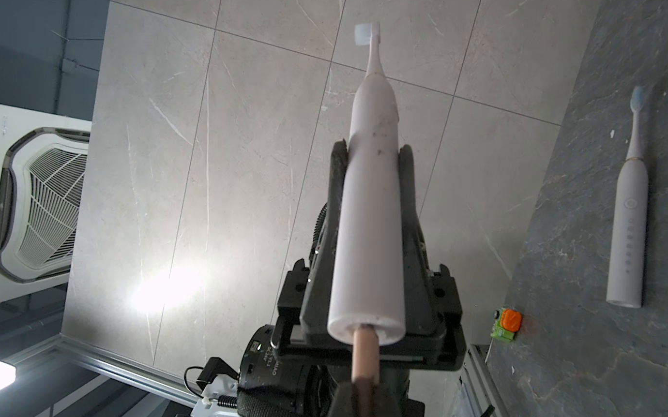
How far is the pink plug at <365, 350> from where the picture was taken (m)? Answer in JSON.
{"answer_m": 0.091}
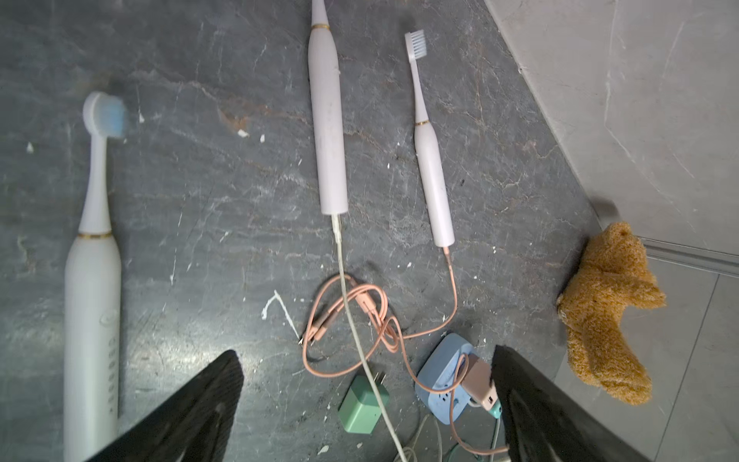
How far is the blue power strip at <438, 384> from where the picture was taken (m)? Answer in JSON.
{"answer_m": 0.333}
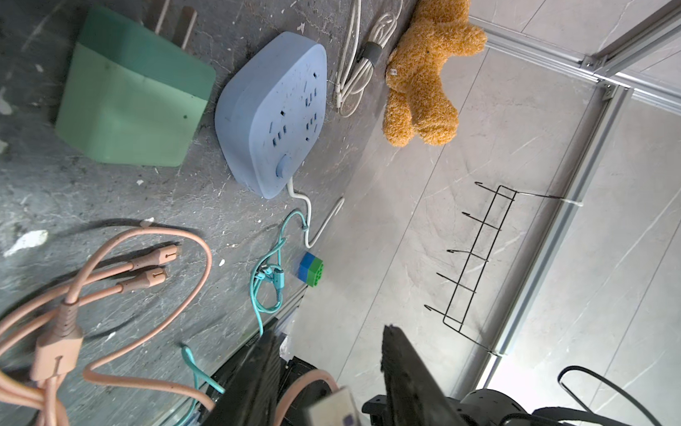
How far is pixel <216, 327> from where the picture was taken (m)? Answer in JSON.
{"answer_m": 0.318}
